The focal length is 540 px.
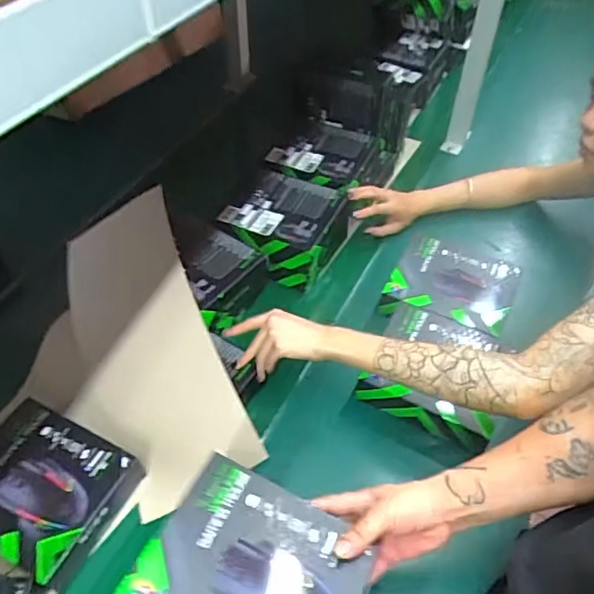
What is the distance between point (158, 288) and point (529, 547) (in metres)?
0.570

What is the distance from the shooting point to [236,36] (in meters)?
1.043

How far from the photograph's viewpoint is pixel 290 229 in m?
0.852

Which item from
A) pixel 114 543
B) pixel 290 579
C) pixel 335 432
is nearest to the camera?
pixel 290 579

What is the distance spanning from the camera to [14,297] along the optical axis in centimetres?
77.2

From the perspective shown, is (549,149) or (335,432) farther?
(549,149)

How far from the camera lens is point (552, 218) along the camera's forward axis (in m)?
1.009

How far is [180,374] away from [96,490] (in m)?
0.246

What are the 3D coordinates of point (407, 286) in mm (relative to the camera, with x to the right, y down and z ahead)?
(168, -16, 830)

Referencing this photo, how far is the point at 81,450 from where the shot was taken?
0.656 meters

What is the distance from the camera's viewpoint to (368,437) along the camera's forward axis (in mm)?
733

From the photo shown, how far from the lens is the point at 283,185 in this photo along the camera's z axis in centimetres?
90.5

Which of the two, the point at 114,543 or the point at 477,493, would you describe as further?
the point at 114,543

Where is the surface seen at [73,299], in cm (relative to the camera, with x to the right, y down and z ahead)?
(-31.5, 0.4, 76.9)

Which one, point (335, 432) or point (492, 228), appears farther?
point (492, 228)

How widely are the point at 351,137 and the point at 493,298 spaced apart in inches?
15.51

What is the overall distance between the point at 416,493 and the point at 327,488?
22.1 cm

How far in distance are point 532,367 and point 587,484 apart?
15.5 cm

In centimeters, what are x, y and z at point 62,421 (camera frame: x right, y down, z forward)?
(-29.3, 15.5, 67.8)

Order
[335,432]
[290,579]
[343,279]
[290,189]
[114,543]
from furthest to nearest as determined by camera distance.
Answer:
1. [343,279]
2. [290,189]
3. [335,432]
4. [114,543]
5. [290,579]

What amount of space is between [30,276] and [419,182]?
31.71 inches

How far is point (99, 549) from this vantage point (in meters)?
0.637

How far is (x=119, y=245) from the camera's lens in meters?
0.755
